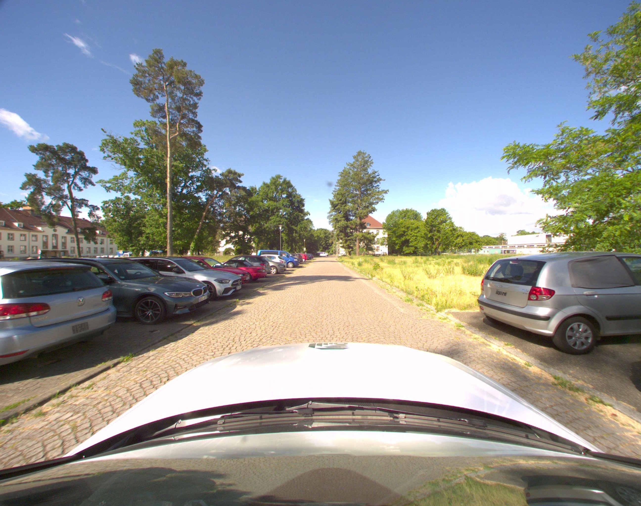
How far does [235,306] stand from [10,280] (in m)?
4.57

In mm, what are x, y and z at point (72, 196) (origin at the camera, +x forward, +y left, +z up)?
(43989, 46238, 9967)

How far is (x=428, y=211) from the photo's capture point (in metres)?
57.4

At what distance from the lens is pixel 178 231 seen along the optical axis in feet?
151

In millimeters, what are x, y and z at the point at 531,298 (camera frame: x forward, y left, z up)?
(3804, -3270, -737)

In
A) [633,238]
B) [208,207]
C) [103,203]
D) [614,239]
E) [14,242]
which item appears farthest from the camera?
[14,242]

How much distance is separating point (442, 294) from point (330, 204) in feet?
223

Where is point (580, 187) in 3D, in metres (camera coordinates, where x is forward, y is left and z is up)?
(6.24, -6.65, 1.64)

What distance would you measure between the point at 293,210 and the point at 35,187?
5312cm

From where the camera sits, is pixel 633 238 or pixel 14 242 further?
pixel 14 242

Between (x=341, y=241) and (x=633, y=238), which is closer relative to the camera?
(x=633, y=238)

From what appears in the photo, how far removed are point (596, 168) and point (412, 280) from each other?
689cm

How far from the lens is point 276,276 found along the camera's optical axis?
16359 millimetres

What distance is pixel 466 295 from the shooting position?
22.4 ft

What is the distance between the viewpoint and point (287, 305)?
6.91 m

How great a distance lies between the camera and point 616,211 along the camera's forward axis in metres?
5.86

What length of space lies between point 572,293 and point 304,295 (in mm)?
6654

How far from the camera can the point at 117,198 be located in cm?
6110

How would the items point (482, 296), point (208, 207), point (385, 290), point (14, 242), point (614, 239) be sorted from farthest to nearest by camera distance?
point (14, 242), point (208, 207), point (385, 290), point (614, 239), point (482, 296)

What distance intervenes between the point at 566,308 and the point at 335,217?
63.6 metres

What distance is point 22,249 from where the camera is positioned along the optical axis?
250 feet

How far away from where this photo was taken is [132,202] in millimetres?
63924

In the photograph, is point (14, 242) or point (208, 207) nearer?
point (208, 207)
